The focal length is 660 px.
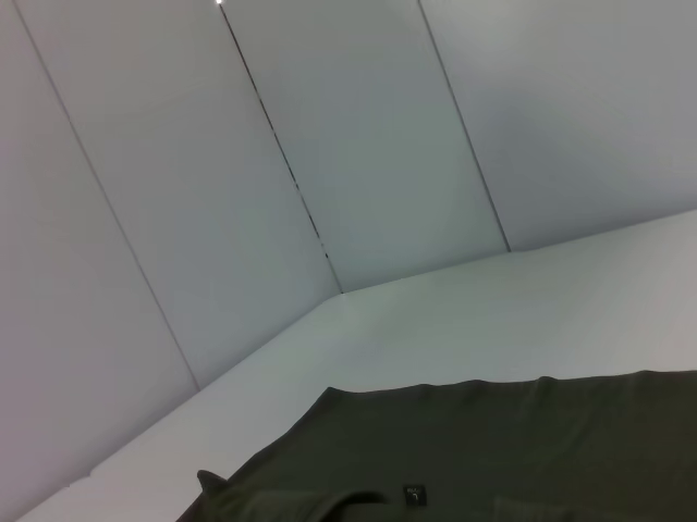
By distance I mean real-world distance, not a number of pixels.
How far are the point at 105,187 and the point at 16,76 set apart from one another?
18.7 centimetres

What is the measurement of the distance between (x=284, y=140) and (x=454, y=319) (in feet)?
1.871

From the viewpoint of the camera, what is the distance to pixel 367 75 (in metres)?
1.107

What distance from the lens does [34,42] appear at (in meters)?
0.951

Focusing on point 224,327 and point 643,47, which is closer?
point 643,47

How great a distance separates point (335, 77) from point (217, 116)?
0.737 feet

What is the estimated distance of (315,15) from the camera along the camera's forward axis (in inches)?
43.97

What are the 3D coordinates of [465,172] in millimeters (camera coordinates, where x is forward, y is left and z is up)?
(1074, -180, 150)

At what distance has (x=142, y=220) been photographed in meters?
1.030

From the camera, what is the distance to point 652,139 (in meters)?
0.896

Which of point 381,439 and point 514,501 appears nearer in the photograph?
point 514,501

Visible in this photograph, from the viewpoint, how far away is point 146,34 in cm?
109.8

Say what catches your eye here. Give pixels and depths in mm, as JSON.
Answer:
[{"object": "shirt", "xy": [523, 446], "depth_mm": 496}, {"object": "tag", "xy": [414, 495], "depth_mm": 487}]

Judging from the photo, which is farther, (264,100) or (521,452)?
(264,100)

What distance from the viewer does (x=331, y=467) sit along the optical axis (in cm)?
59.2

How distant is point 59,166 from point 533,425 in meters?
0.751

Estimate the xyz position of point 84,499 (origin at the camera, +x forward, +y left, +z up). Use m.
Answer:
(0.776, 0.315, -0.275)

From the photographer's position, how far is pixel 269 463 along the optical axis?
2.148 ft
